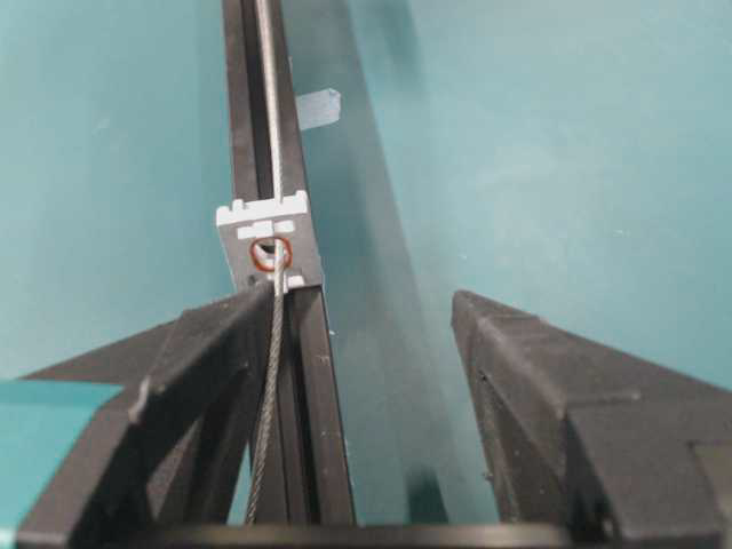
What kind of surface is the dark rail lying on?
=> A flat, teal-green surface
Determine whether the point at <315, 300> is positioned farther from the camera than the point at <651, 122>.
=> No
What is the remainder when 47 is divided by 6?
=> It is 5
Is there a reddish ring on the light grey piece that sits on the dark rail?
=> Yes, there is.
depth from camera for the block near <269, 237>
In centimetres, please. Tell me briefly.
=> The depth is 15 cm.
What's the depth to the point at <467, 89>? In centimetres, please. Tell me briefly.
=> Estimated at 25 cm.
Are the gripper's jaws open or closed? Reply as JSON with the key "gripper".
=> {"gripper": "open"}
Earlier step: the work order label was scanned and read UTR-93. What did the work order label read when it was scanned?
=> The work order label read UTR-93.
